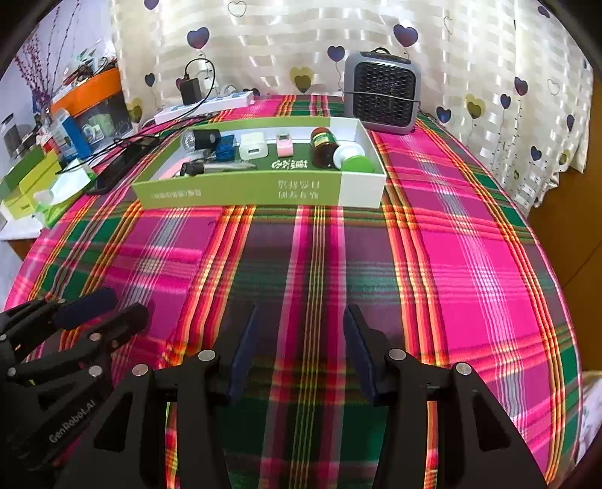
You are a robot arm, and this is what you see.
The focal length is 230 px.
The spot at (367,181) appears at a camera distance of 17.3 centimetres.
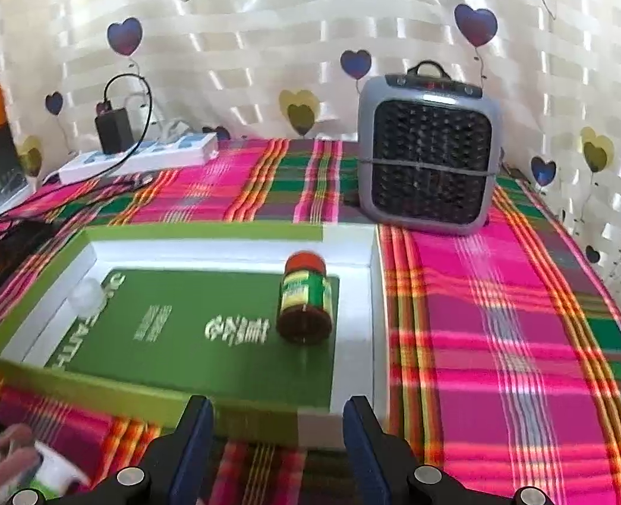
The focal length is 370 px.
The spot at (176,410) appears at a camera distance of 14.7 centimetres.
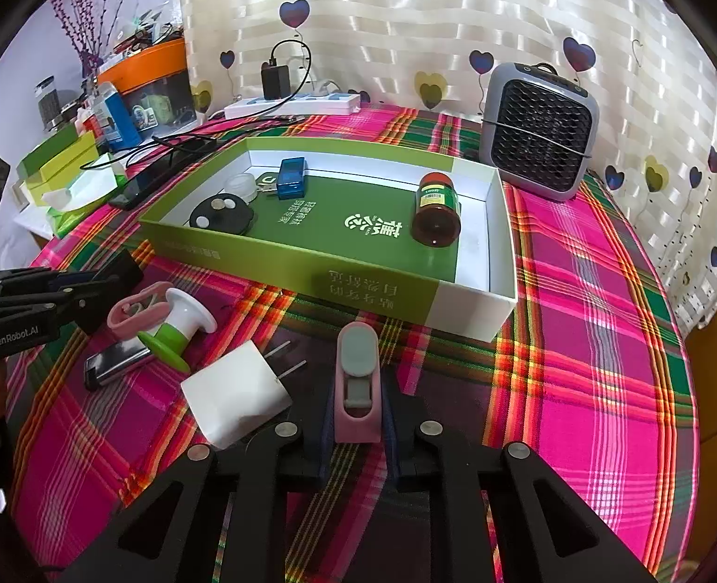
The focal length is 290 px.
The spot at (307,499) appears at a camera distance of 9.1 centimetres.
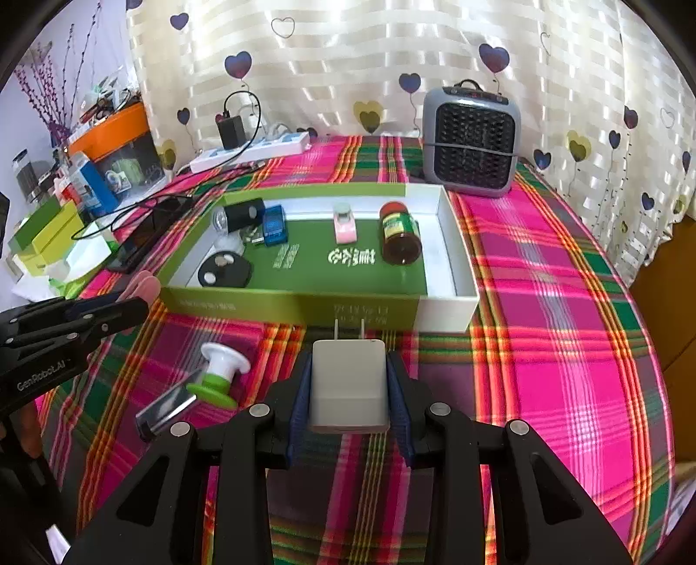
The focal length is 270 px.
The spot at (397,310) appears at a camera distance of 15.7 centimetres.
